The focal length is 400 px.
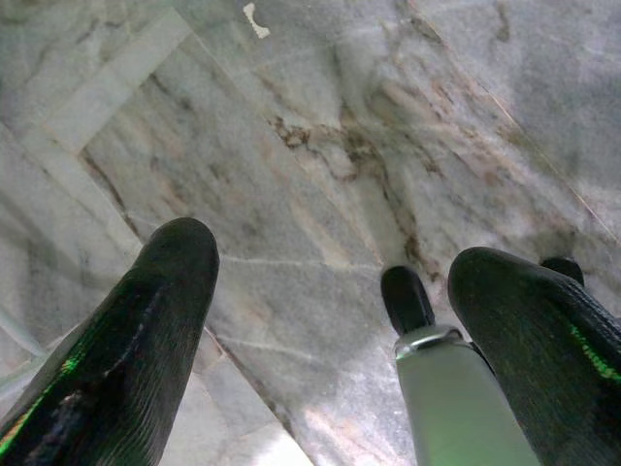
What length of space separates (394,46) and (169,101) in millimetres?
403

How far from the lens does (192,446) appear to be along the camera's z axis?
2.254 feet

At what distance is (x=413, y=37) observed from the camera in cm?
65.4

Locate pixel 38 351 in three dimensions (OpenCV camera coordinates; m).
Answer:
(-0.492, 0.204, 0.703)

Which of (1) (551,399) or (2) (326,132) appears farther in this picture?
(2) (326,132)

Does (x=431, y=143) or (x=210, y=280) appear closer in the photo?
(x=210, y=280)

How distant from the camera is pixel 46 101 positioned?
2.384ft

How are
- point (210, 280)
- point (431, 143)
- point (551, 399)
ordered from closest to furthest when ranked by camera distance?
point (551, 399) → point (210, 280) → point (431, 143)

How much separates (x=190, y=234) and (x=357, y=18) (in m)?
0.686

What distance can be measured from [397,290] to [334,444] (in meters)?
0.284

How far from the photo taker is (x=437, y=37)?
0.650m

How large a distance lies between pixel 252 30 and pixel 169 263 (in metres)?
0.707

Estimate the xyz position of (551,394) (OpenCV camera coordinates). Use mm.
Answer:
(40, 26, 66)

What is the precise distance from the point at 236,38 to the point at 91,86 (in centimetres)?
28.2

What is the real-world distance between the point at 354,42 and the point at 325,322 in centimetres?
47.8

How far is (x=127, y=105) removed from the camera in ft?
2.324

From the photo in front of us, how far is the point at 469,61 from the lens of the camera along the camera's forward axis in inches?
25.44

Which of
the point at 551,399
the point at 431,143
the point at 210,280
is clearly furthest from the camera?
the point at 431,143

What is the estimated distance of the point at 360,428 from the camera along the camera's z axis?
663 mm

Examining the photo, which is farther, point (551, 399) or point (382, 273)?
point (382, 273)

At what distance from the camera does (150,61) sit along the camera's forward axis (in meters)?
0.702

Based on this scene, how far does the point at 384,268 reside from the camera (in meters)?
0.662

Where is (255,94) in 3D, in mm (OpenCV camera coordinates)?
(-101, -247, 682)
